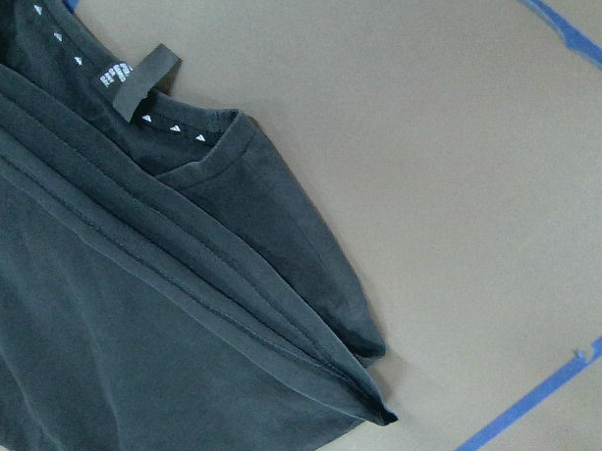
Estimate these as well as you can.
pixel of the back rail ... No back rail visible.
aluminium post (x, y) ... No aluminium post in this image.
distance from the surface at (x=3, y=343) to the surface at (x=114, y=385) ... 10.9 centimetres.
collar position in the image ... (x=197, y=140)
